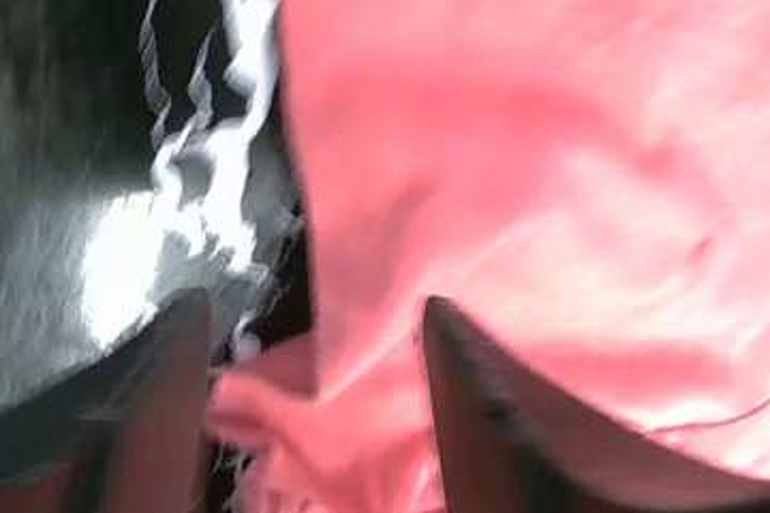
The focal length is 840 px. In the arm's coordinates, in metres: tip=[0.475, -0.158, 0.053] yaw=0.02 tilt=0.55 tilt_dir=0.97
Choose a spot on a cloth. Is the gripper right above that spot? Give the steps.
Cloth: pixel (647, 159)
Where the gripper would land: (259, 227)
Gap right in the image ≈ 0.094 m
Gap up in the image ≈ 0.009 m
Image right, in the arm's axes = (cos(yaw), sin(yaw)) = (cos(0.02), sin(0.02)) = (1.000, 0.020)
Image up, in the arm's axes = (-sin(yaw), cos(yaw)) = (-0.020, 1.000)
Move = gap right · image right + gap up · image up = 0.094 · (1.000, 0.020) + 0.009 · (-0.020, 1.000) = (0.094, 0.011) m
New position = tip + move = (0.475, -0.158) + (0.094, 0.011) = (0.569, -0.147) m
Length of the move = √(0.094² + 0.011²) = 0.095 m
Lined up (within 0.02 m)? 0.095 ≥ 0.02, so no
